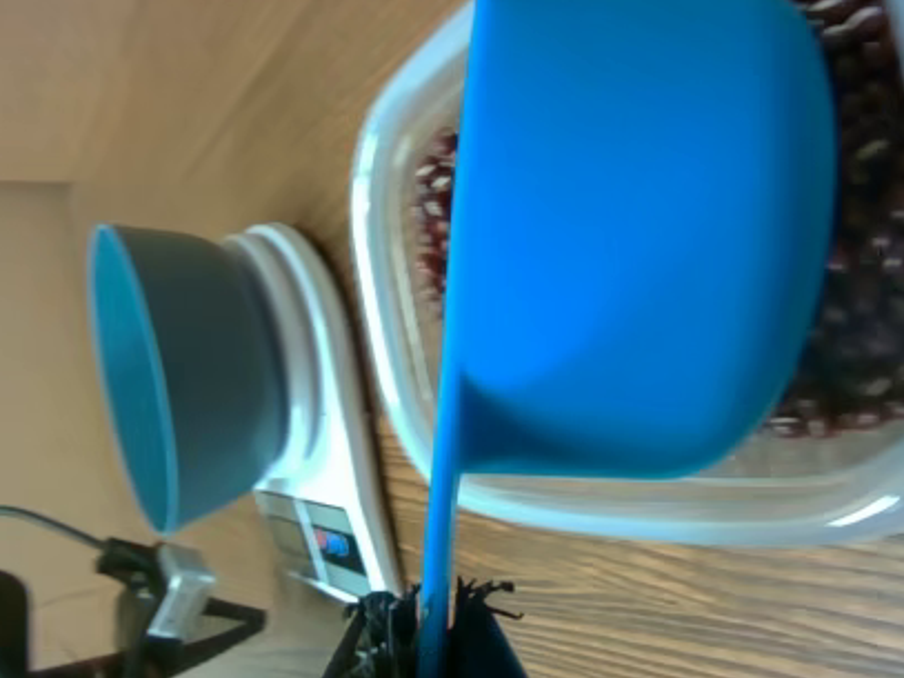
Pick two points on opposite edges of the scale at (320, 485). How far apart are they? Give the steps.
True size ≈ 21.9 cm
Edges: (265, 226), (339, 599)
Size in pixels = √((339 − 265)² + (599 − 226)²) = 380 px
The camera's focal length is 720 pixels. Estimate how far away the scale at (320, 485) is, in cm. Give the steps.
Distance = focal length × true size ÷ size in pixels = 720 × 21.9 ÷ 380 = 41.5 cm
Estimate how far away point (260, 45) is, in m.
0.428
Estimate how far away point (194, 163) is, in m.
0.564
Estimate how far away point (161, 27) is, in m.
0.583
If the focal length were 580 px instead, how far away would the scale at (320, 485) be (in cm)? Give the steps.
Distance = focal length × true size ÷ size in pixels = 580 × 21.9 ÷ 380 = 33.4 cm
